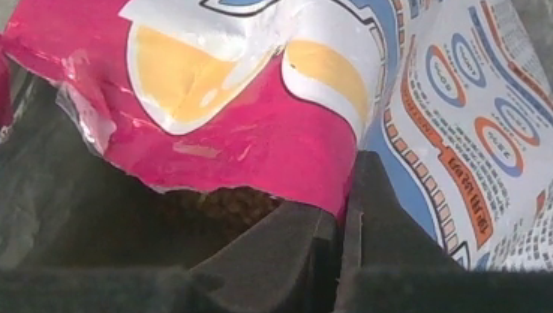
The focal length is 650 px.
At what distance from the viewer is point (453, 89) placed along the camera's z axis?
0.21m

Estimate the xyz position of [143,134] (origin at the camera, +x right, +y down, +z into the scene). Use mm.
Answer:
(-30, -6, 156)

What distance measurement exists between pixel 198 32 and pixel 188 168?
3.7cm

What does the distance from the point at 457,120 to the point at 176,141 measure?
0.10 meters

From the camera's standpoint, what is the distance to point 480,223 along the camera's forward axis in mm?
199

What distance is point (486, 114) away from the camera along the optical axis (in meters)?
0.22

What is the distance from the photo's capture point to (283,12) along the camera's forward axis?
15.3 centimetres

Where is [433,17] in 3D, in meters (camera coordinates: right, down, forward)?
(0.052, -0.046, 0.207)

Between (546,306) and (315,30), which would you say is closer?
(546,306)

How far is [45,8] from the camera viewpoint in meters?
0.18

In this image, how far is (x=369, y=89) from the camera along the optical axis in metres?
0.14

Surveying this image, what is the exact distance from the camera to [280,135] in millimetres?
131

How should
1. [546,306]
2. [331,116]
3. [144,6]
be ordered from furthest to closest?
[144,6] → [331,116] → [546,306]

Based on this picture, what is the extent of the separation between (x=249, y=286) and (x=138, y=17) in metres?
0.11

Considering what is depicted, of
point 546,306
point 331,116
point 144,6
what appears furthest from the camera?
point 144,6

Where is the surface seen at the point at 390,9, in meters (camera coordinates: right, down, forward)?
(0.030, -0.038, 0.165)

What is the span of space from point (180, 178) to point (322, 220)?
49mm

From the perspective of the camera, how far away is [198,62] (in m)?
0.16

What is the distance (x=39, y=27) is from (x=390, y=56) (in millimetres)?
90

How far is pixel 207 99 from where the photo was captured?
153mm

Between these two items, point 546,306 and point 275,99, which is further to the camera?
point 275,99

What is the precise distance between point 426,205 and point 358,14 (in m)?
0.06

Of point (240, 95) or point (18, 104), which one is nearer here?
point (240, 95)
